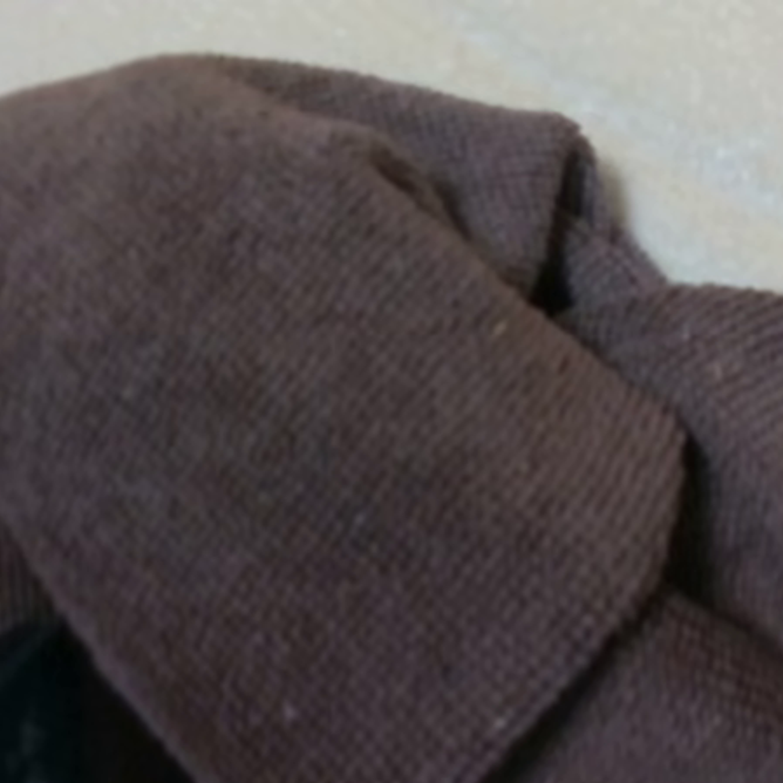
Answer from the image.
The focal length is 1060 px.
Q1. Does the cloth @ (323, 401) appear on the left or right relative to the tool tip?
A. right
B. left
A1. B

